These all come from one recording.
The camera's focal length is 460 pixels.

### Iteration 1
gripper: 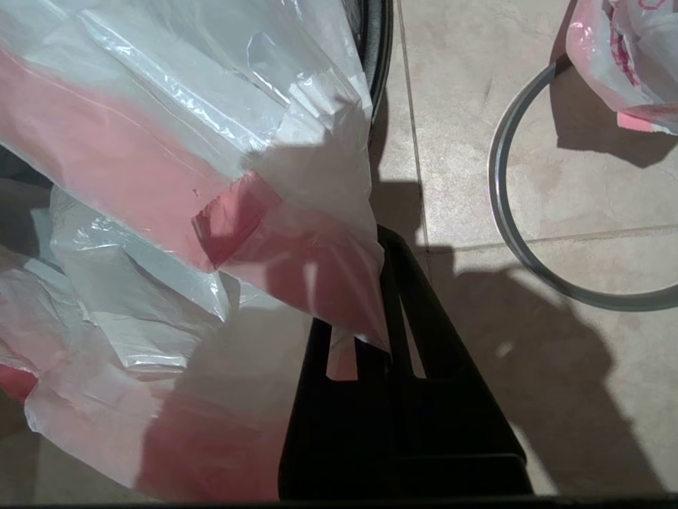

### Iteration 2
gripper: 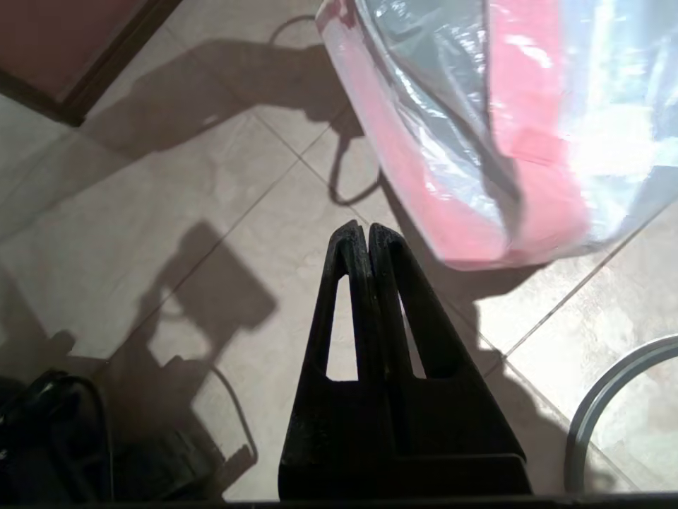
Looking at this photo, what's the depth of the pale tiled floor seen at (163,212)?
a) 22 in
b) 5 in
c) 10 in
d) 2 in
a) 22 in
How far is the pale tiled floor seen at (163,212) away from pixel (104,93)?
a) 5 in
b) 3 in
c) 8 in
c) 8 in
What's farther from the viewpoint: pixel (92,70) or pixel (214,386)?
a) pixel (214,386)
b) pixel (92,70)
b) pixel (92,70)
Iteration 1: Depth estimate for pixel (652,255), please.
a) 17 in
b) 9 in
a) 17 in
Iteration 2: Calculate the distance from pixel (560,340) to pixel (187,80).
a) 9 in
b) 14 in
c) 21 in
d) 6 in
c) 21 in
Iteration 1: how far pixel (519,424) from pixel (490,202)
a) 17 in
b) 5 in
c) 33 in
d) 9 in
d) 9 in
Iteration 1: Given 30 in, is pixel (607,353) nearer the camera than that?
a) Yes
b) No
a) Yes
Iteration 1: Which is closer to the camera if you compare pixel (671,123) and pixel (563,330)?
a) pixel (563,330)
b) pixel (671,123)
b) pixel (671,123)
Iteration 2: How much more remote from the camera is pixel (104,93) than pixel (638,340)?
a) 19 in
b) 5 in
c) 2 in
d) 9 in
d) 9 in
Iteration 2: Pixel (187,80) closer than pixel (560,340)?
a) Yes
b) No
b) No
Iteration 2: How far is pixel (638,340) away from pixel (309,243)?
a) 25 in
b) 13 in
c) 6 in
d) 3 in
b) 13 in
